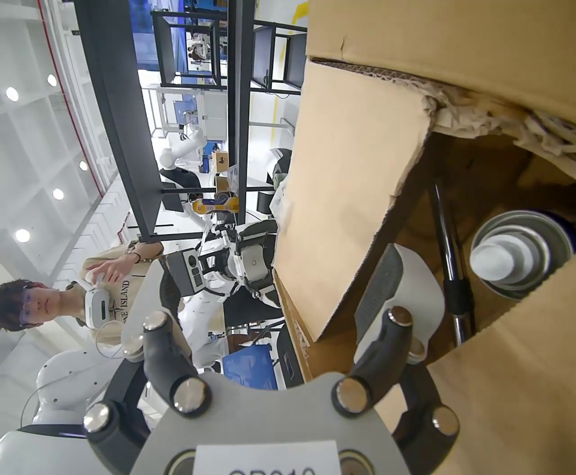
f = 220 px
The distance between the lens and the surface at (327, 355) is 20.7 cm.
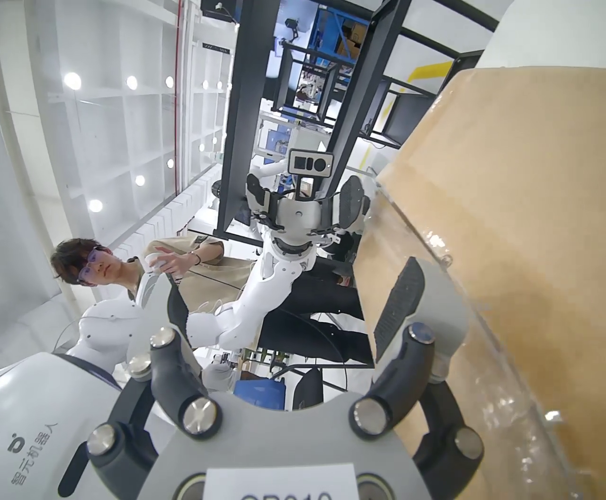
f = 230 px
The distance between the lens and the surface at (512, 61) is 30.9 cm.
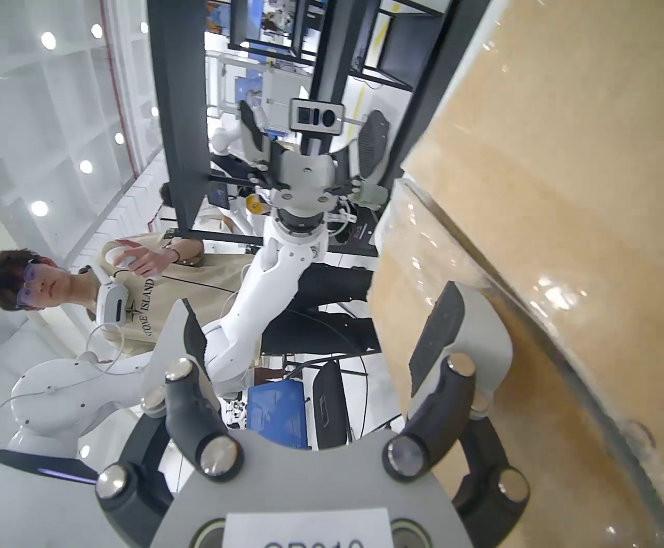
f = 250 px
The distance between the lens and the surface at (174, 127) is 48.0 cm.
